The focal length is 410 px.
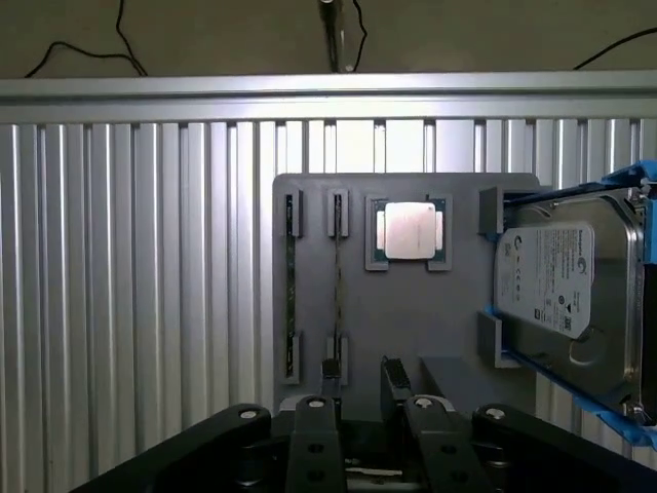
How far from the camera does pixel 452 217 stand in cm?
30.4

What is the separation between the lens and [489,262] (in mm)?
314

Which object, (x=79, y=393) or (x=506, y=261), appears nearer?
(x=506, y=261)

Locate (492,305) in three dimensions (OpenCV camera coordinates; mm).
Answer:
(129, 42, 315)

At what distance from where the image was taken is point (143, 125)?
32.9 centimetres

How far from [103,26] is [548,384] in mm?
1417

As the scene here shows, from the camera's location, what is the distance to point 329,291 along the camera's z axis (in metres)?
0.319

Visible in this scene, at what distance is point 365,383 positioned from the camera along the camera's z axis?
319mm

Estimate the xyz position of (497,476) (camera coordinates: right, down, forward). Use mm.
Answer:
(40, 53, 94)

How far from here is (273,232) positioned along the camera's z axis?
32.2 cm

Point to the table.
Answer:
(133,289)

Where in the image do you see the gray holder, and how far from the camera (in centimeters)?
(411, 319), 31.7 centimeters

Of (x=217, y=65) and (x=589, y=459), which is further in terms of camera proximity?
(x=217, y=65)

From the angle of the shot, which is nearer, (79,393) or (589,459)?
(589,459)

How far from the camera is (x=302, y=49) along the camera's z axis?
113.8 centimetres

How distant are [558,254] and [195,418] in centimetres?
29.2

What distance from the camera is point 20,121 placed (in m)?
0.333

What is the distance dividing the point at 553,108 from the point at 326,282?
227 mm

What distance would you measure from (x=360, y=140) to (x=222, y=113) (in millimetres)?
114
